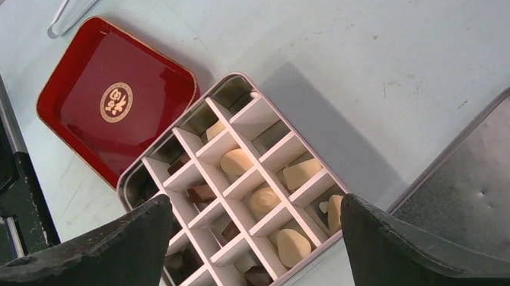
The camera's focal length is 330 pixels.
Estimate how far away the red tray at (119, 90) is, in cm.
46.0
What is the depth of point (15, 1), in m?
0.577
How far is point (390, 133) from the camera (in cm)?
30.6
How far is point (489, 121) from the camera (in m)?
0.277
